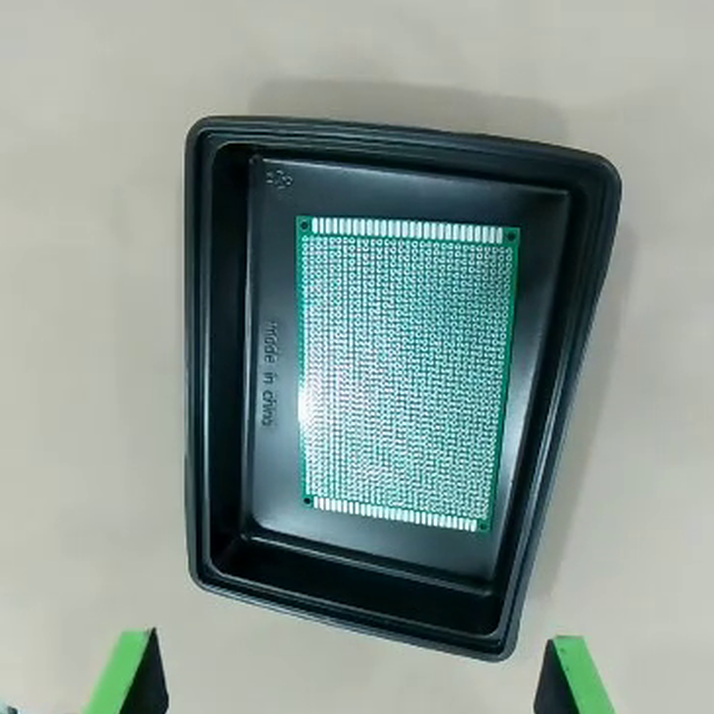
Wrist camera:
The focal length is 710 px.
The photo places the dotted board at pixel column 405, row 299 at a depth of 0.25 metres.
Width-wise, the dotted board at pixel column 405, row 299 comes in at 0.08 metres.
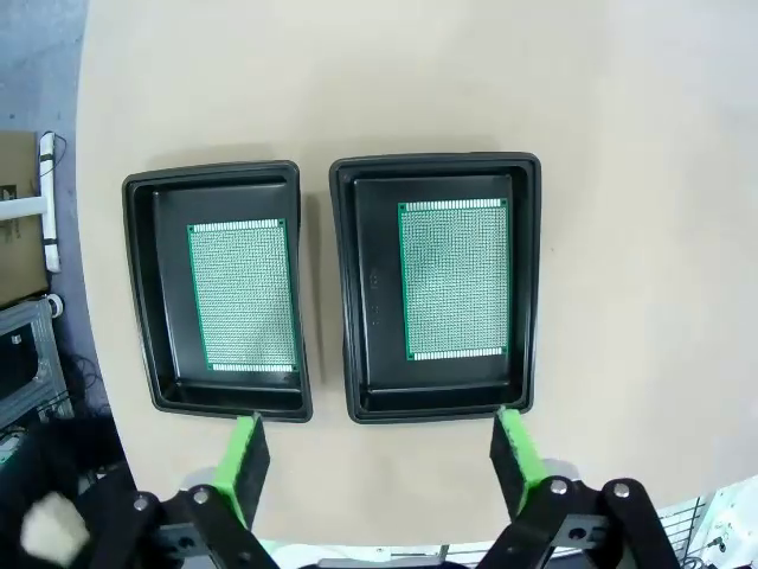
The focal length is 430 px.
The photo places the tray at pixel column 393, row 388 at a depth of 0.33 metres.
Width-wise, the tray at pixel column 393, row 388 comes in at 0.13 metres.
